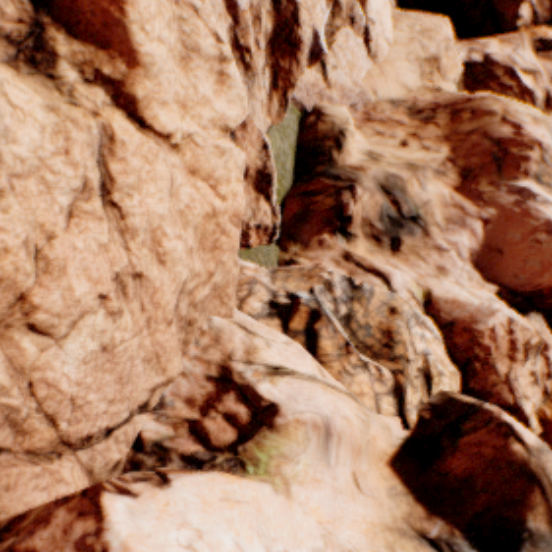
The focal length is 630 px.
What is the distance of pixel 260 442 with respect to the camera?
25.8 ft

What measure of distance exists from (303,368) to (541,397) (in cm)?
707

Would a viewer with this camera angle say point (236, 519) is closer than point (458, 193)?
Yes

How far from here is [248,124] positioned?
40.4ft

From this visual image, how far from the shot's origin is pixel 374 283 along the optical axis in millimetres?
12283

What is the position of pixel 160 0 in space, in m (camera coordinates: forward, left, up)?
(8.56, 1.48, 3.37)

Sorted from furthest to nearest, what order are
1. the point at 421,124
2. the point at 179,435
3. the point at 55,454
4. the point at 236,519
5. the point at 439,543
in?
1. the point at 421,124
2. the point at 439,543
3. the point at 179,435
4. the point at 55,454
5. the point at 236,519

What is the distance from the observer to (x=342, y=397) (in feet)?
30.9

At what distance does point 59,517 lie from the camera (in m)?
5.76

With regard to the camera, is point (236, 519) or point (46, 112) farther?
point (46, 112)

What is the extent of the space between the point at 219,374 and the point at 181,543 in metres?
3.31

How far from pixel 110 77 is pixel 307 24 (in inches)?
249

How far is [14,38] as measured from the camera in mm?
7850

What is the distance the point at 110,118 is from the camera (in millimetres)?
8095

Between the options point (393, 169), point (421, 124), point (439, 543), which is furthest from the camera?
point (421, 124)

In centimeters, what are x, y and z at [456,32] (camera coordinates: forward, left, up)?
(2529, -666, 876)

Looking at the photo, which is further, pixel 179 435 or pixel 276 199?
pixel 276 199

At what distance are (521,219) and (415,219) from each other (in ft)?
7.48

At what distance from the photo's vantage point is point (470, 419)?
32.6 feet

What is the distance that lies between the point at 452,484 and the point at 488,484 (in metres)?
0.54

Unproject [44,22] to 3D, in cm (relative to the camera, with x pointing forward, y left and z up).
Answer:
(803, 278, 294)

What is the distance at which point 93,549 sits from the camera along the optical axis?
533cm

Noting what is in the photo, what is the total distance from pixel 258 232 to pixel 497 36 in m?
15.8
